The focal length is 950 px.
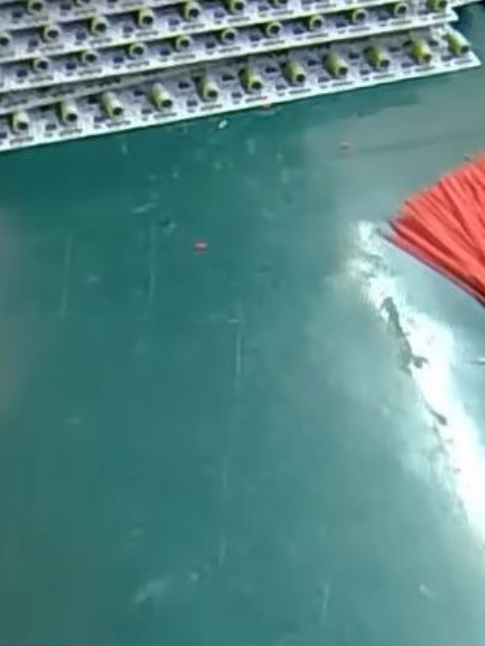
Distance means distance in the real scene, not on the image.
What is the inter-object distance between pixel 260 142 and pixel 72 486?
0.636ft

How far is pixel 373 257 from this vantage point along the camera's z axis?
38.4 cm

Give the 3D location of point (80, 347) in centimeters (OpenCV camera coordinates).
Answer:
(-6.0, 0.8, 36.0)

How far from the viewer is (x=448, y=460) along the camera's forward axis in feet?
1.055

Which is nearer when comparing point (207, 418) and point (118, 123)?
point (207, 418)

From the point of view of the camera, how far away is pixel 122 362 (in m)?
0.354

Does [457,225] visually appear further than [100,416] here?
Yes

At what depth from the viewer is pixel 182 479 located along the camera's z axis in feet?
1.047

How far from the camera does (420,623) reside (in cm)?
28.5

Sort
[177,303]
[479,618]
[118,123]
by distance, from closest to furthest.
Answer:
[479,618], [177,303], [118,123]

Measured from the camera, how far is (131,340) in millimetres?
360

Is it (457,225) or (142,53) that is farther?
(142,53)

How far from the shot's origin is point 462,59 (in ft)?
1.559

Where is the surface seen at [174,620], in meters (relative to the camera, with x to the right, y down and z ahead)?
(-0.019, 0.087, 0.288)

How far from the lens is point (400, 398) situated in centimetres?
33.8

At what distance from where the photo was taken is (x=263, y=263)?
15.13 inches

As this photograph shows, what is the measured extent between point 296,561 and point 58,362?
0.386 ft

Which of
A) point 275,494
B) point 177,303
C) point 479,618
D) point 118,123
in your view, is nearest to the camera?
point 479,618

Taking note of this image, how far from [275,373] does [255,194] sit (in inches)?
3.91

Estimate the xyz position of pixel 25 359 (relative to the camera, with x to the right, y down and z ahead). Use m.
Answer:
(-0.080, 0.013, 0.359)

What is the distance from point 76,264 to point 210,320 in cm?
6.3

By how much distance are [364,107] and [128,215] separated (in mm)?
134

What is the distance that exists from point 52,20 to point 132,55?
0.134 ft
